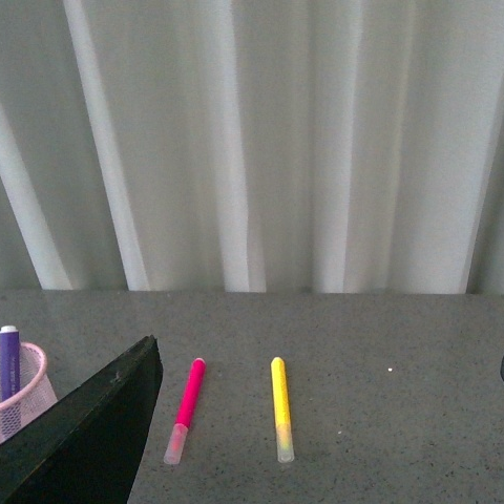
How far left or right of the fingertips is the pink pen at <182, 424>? Left 12.0cm.
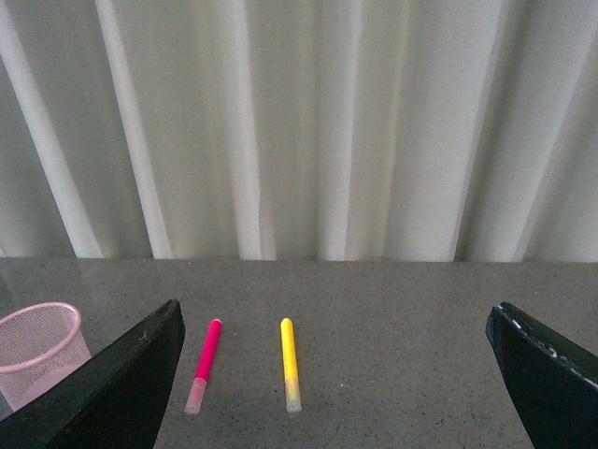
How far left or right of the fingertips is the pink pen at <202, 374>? Left 12.1cm.
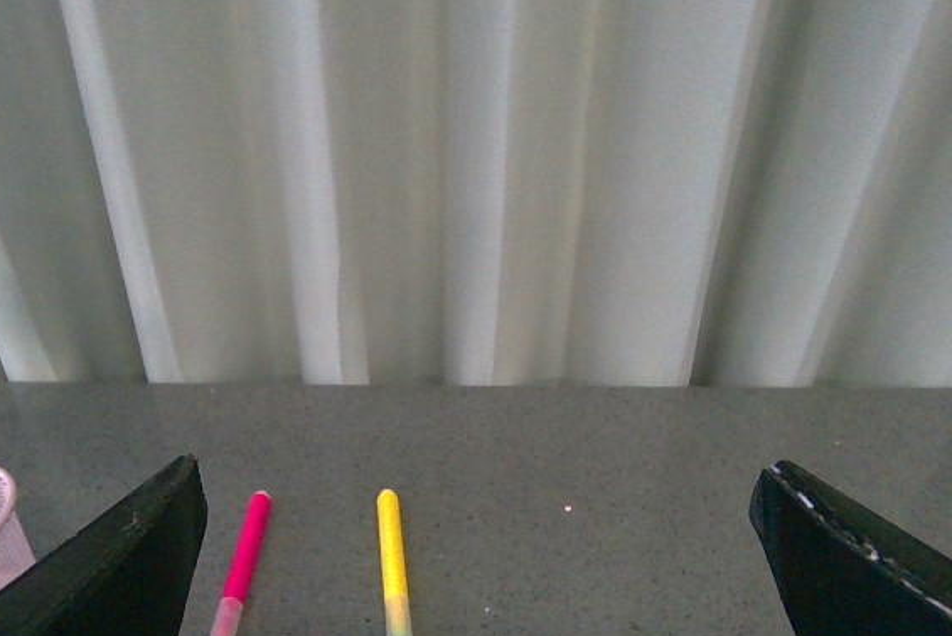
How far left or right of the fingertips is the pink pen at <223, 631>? Left 12.4cm.
